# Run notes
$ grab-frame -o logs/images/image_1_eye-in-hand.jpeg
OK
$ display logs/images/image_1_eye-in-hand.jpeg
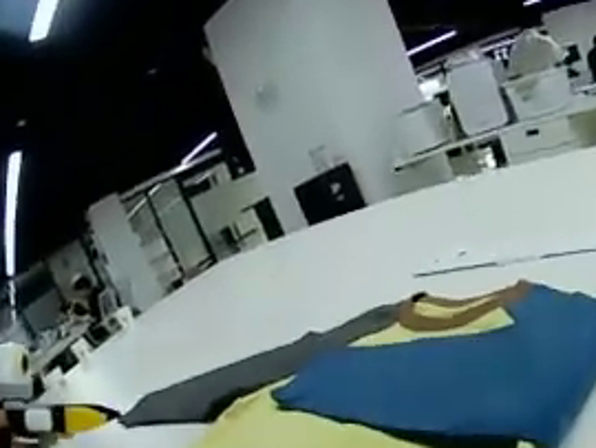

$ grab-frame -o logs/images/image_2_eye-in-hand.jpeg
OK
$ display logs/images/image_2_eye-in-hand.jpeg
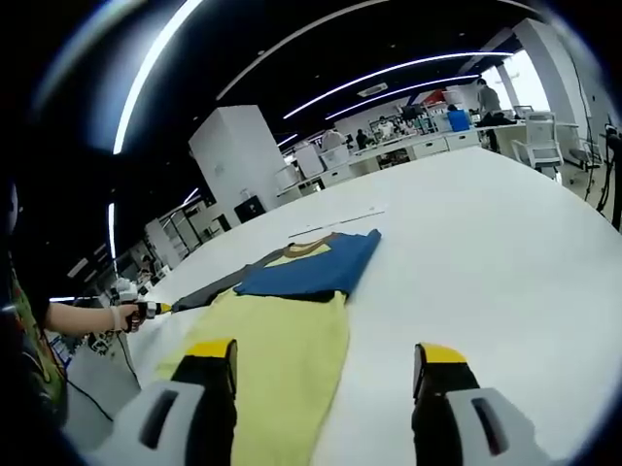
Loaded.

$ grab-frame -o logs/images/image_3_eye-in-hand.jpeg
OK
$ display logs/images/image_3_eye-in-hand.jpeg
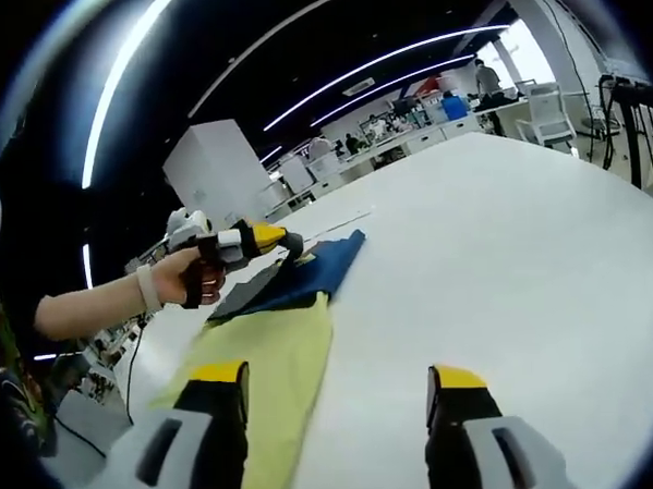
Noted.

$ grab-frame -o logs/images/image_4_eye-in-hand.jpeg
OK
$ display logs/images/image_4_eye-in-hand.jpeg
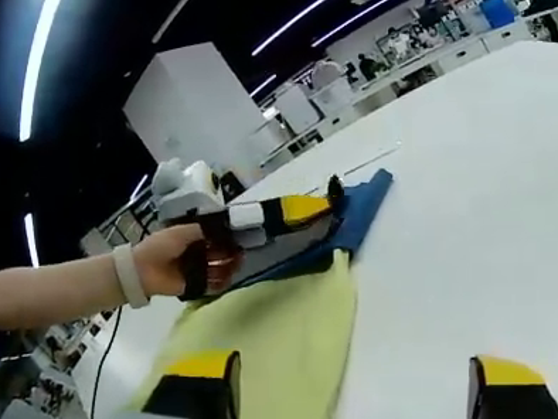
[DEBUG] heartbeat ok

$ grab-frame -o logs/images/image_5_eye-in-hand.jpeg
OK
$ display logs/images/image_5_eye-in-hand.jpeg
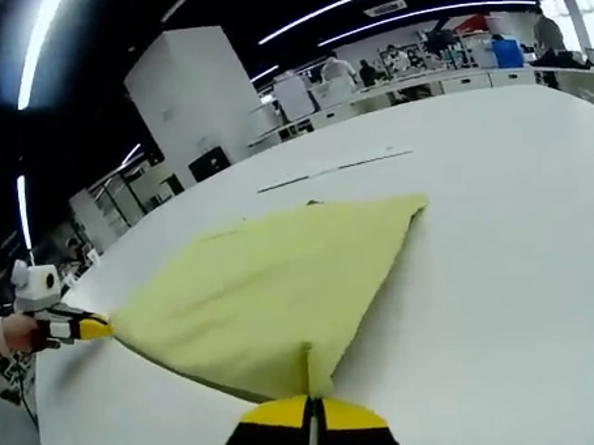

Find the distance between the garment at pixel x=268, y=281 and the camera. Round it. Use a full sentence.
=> The photo places the garment at pixel x=268, y=281 at a depth of 8 inches.
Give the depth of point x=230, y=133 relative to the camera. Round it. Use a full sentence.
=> Seen from the camera, point x=230, y=133 lies at a depth of 111 inches.
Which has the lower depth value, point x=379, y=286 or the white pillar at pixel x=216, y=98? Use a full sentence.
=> Of point x=379, y=286 and the white pillar at pixel x=216, y=98, nearest the camera position is point x=379, y=286.
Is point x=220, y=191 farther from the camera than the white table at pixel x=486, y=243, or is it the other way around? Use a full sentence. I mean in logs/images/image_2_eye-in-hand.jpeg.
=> Between point x=220, y=191 and the white table at pixel x=486, y=243, the more distant from the lens is point x=220, y=191.
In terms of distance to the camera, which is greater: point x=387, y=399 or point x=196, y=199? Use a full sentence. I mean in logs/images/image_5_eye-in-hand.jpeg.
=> Of point x=387, y=399 and point x=196, y=199, the one farther from the camera is point x=196, y=199.
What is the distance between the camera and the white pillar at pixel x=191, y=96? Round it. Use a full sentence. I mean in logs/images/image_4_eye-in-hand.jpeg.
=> The white pillar at pixel x=191, y=96 lies at roughly 115 inches from the camera.
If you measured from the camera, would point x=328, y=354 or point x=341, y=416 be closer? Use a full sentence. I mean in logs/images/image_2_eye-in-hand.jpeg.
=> Checking point x=328, y=354 against point x=341, y=416, the one with less depth is point x=341, y=416.
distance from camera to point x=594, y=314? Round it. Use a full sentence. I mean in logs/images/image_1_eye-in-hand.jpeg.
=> Measured from the camera, point x=594, y=314 is 11 inches away.
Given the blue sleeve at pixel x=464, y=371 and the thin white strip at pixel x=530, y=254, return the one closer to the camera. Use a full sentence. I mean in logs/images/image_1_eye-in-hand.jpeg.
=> Of the thin white strip at pixel x=530, y=254 and the blue sleeve at pixel x=464, y=371, the one nearer the lens is the blue sleeve.
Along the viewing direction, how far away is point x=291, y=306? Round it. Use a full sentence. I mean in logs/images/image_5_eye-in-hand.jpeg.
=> Point x=291, y=306 sits 6 inches from the camera.
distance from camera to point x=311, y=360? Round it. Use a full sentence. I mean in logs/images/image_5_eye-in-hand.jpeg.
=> Along the camera's viewing axis, point x=311, y=360 is 5 inches out.
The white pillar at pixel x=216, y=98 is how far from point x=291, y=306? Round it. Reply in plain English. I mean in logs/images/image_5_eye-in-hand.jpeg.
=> Straight-line distance, point x=291, y=306 to the white pillar at pixel x=216, y=98: 121 inches.
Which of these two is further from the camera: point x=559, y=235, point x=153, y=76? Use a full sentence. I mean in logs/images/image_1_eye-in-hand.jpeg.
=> Of point x=559, y=235 and point x=153, y=76, the one sitting further away is point x=153, y=76.
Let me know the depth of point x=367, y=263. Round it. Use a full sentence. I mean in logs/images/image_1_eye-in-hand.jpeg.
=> Point x=367, y=263 lies at roughly 29 inches from the camera.
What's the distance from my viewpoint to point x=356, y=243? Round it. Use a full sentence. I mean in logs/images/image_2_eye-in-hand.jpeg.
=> The camera depth at point x=356, y=243 is 14 inches.
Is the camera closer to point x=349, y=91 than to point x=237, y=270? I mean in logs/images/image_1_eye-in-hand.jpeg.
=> no
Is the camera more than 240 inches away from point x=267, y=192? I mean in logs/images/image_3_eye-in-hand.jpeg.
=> no
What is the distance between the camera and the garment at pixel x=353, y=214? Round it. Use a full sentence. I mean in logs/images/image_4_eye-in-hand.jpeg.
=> The garment at pixel x=353, y=214 is at a depth of 12 inches.
